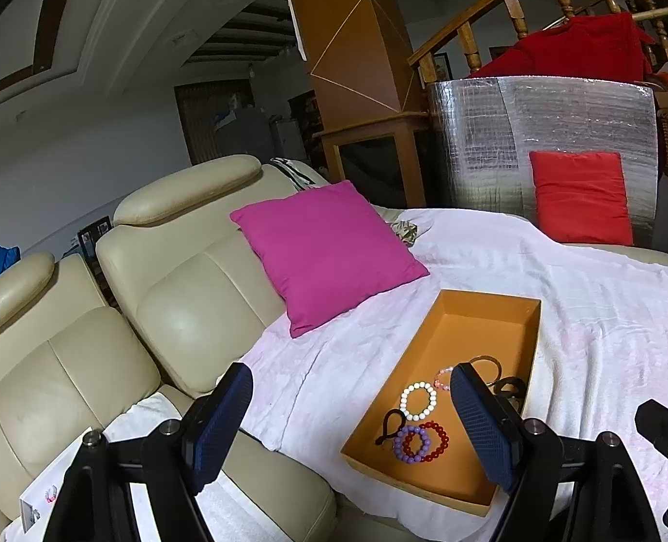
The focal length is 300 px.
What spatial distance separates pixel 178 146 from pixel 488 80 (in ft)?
14.074

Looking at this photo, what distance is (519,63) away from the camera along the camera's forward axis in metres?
0.783

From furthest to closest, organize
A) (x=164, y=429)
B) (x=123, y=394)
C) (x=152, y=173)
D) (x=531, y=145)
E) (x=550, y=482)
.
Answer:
(x=152, y=173), (x=531, y=145), (x=123, y=394), (x=164, y=429), (x=550, y=482)

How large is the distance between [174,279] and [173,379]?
25.7cm

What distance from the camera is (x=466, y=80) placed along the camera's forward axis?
3.110 feet

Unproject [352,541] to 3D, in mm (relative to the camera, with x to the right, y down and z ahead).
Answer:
(32, 589, 447)

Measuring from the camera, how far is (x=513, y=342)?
441 mm

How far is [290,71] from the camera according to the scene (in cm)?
411.0

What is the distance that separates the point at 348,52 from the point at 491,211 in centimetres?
92.2

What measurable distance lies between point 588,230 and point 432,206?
669 millimetres

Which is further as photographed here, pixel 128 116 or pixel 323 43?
pixel 128 116

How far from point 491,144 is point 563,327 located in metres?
0.910

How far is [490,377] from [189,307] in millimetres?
639

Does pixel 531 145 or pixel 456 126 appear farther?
pixel 456 126

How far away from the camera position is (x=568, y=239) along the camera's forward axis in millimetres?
780

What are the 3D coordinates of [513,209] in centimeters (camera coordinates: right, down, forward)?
(77.8, -28.0, 111.3)

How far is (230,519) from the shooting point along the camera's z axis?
0.291m

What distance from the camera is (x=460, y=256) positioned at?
0.806m

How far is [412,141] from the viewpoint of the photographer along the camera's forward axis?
3.477 ft

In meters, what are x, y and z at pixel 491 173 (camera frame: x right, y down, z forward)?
(0.667, -0.428, 1.103)

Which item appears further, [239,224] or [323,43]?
[323,43]

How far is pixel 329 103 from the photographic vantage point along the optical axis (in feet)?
3.754

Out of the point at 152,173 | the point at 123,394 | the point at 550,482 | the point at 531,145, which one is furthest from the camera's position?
the point at 152,173
